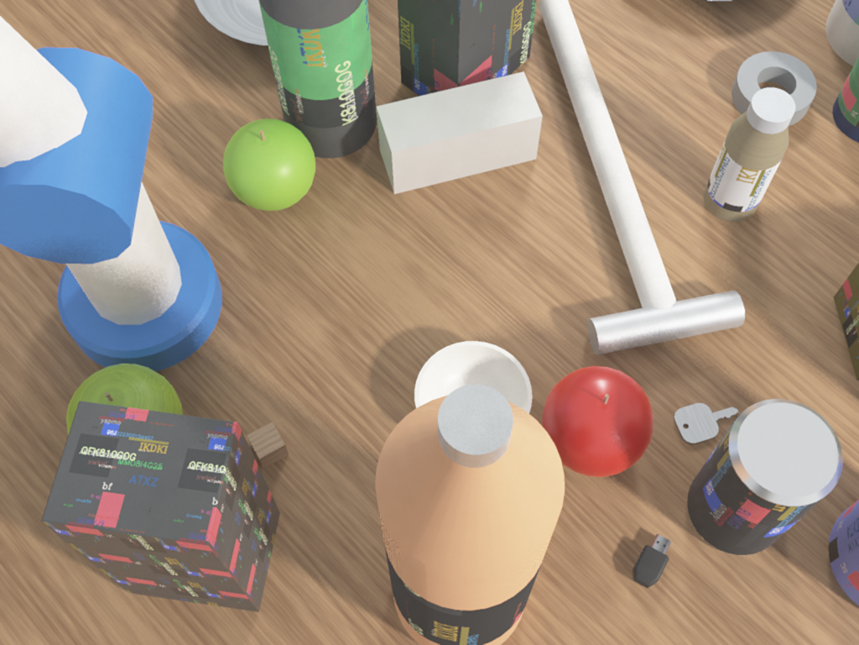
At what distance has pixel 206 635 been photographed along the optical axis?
0.682 m

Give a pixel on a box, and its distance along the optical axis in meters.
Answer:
(165, 505), 0.542 meters

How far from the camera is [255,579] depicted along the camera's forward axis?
662 millimetres

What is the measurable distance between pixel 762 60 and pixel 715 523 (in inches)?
16.11

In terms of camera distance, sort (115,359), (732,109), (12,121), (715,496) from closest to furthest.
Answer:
(12,121) → (715,496) → (115,359) → (732,109)

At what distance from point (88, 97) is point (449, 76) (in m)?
0.316

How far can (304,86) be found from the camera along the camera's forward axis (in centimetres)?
77.1

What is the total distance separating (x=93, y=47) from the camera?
2.961 feet

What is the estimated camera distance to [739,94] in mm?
858

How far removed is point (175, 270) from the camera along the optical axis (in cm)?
74.2

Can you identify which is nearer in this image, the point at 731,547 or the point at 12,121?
the point at 12,121

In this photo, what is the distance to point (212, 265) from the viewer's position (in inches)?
30.27

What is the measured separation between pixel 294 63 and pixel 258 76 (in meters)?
0.147

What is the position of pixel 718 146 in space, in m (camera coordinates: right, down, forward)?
(0.236, -0.143, 0.853)

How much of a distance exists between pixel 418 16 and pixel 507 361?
0.271 m

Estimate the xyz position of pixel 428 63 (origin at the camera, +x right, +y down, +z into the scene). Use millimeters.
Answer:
(-1, -205, 829)

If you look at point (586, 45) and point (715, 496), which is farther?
point (586, 45)

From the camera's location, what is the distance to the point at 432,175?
2.708 feet
